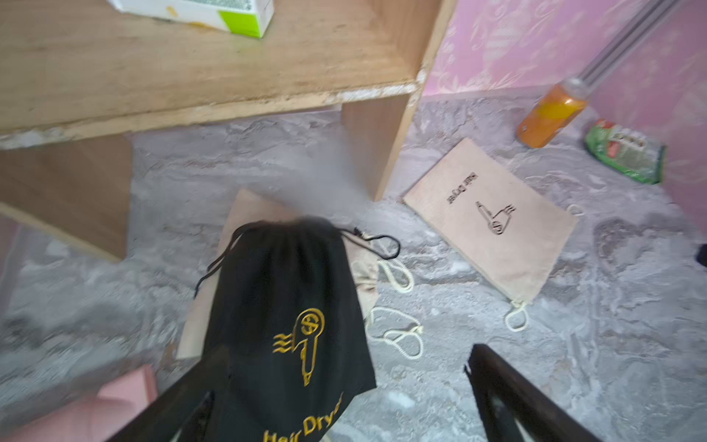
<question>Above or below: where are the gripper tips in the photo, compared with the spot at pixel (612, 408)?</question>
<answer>Above.</answer>
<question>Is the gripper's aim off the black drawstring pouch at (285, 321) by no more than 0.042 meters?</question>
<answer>No.</answer>
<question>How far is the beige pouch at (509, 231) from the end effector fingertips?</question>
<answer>Approximately 0.431 meters.</answer>
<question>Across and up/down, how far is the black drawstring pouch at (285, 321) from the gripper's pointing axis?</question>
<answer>0.055 meters to the left; 0.081 meters down.</answer>
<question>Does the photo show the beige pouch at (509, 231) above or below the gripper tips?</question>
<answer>Above.</answer>
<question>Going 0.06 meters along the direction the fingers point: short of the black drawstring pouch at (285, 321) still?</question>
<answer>Yes.</answer>
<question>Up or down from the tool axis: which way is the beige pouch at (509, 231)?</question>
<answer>Down.</answer>
